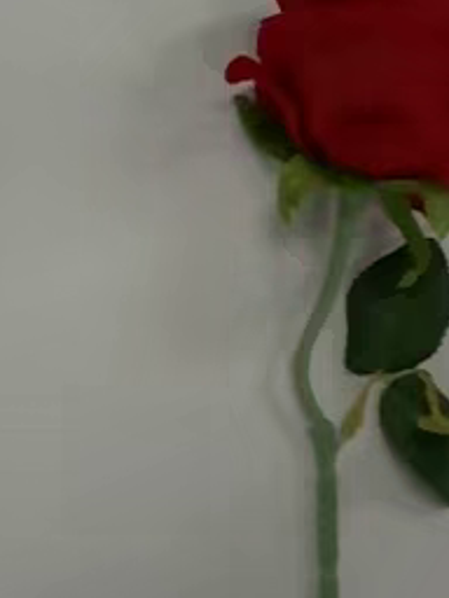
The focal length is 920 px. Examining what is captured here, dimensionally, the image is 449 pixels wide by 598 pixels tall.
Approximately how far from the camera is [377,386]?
297 millimetres

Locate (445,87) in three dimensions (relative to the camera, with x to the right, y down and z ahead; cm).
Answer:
(5.7, -5.5, 24.0)

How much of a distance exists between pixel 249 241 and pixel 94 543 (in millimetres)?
97

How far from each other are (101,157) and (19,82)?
0.100 feet

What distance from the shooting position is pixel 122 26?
261mm

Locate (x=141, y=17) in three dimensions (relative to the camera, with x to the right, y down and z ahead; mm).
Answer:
(-24, -83, 264)

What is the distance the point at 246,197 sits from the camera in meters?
0.278

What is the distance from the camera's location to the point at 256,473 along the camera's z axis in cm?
27.3

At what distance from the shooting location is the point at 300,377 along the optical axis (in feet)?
0.926

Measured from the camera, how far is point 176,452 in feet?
0.852

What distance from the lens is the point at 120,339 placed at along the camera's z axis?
0.253 metres

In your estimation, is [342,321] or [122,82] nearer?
[122,82]

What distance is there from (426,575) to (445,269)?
3.88 inches

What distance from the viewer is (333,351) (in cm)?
29.0

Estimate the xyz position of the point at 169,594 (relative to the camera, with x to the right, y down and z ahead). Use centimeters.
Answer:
(-1.5, 8.0, 25.5)

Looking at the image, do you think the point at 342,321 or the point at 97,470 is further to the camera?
the point at 342,321

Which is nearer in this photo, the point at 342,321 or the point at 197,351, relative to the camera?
the point at 197,351

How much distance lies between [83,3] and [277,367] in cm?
12.1

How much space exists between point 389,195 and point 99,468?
0.374ft

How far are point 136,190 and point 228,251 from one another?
3.4cm

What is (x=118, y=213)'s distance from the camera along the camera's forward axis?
0.255 meters
